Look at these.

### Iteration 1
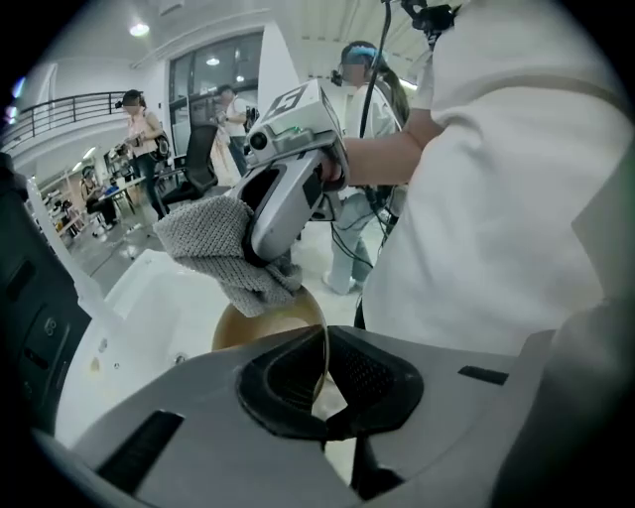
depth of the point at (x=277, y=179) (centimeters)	10.5

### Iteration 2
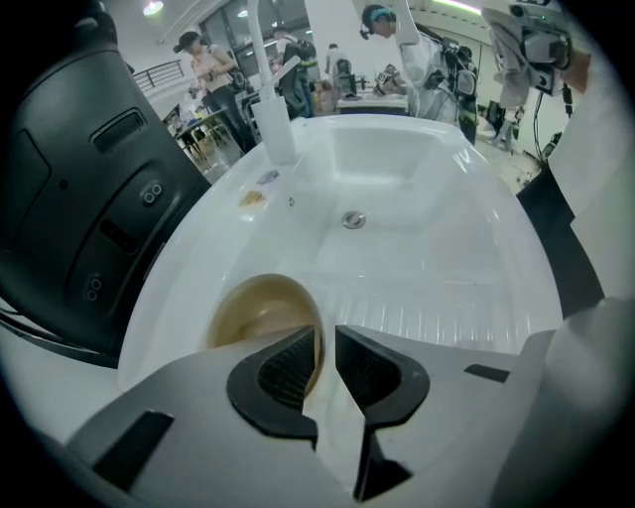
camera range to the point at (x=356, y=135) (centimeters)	33.9
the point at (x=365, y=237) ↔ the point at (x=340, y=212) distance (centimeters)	9.8
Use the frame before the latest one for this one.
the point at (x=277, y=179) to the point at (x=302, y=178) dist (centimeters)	2.2
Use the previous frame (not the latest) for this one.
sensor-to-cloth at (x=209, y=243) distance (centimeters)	6.3

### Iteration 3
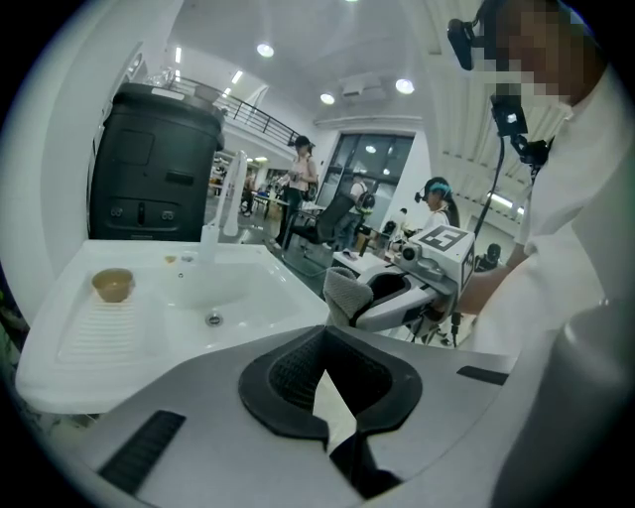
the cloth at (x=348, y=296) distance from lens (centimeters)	13.9
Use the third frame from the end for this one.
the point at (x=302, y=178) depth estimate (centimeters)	9.7
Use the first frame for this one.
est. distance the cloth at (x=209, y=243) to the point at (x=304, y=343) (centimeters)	7.6
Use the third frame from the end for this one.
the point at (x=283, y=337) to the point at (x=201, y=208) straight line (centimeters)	8.6
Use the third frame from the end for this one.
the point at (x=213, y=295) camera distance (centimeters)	35.8
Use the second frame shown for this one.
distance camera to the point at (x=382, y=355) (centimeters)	6.1
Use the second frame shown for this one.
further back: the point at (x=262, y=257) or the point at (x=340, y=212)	point at (x=340, y=212)
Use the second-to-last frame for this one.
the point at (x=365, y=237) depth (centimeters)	33.5
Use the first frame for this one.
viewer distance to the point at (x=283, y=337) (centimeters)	8.5
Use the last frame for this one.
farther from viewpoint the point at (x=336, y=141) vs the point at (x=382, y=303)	point at (x=336, y=141)
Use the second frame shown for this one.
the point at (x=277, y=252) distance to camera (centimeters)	21.9
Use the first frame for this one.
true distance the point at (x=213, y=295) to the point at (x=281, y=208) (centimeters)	41.3
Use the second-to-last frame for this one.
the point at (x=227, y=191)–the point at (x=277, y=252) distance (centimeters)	13.6
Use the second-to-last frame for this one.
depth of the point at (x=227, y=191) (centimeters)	21.5
